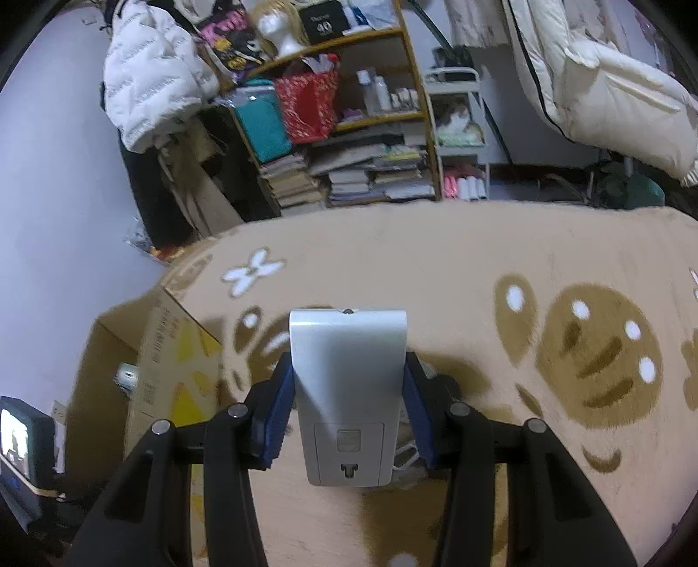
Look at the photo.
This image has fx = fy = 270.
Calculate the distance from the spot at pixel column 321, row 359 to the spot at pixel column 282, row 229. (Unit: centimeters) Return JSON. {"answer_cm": 38.7}
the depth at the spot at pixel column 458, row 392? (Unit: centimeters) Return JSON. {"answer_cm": 19.8}
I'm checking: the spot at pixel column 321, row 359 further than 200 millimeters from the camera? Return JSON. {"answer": false}
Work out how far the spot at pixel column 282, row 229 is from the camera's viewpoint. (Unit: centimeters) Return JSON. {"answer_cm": 45.5}
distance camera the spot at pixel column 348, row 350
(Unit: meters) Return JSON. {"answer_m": 0.107}
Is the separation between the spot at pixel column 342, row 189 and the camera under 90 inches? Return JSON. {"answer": true}
